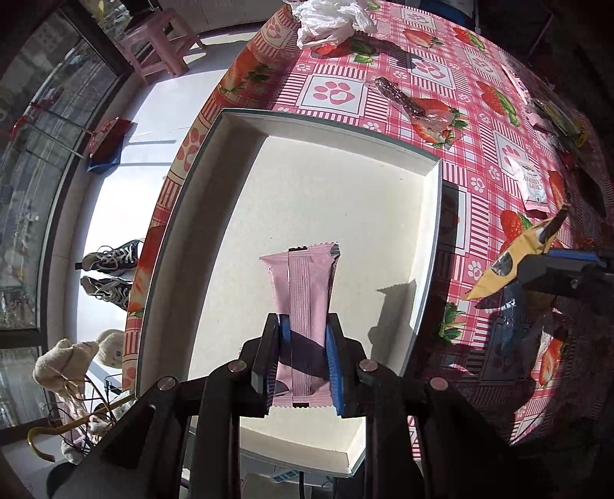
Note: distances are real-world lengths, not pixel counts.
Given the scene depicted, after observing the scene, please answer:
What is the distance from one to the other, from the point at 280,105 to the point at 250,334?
241 mm

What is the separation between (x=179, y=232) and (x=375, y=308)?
0.179 m

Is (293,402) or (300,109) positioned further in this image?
(300,109)

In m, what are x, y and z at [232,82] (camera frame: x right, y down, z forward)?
(-0.081, -0.206, 0.207)

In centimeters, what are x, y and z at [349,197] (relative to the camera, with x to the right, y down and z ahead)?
(4.1, -5.6, 20.2)

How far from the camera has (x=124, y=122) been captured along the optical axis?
0.882 m

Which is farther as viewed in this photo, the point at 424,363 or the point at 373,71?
the point at 373,71

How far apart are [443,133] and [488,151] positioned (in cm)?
6.7

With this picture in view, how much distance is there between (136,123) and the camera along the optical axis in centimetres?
91.8

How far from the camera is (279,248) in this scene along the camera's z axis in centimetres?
19.8

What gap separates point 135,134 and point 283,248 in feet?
4.330

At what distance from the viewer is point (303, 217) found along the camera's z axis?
0.659 ft

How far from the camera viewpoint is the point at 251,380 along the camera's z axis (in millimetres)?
75

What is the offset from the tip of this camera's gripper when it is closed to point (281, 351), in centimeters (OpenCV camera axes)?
(-1.0, 1.0, -1.9)

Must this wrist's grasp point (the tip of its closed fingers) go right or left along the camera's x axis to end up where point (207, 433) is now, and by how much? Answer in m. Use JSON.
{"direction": "left", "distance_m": 0.025}

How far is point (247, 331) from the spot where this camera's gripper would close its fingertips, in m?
0.079

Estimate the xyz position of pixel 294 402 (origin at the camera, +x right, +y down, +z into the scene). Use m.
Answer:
(-0.004, 0.072, 0.106)

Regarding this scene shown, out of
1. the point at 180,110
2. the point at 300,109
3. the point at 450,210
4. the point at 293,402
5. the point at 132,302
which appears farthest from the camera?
the point at 180,110

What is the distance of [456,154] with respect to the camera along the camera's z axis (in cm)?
20.3

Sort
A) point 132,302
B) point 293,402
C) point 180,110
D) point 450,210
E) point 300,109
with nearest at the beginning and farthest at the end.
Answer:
point 293,402
point 132,302
point 450,210
point 300,109
point 180,110

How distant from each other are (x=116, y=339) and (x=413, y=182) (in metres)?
0.817

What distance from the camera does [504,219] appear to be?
0.620 ft

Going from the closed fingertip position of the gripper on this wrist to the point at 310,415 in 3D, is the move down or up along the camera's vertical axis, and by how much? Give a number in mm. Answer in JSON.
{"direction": "down", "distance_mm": 102}

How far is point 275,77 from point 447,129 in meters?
0.221

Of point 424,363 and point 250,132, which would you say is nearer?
point 424,363

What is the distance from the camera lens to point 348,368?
80 mm

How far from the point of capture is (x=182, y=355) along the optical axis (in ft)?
0.622
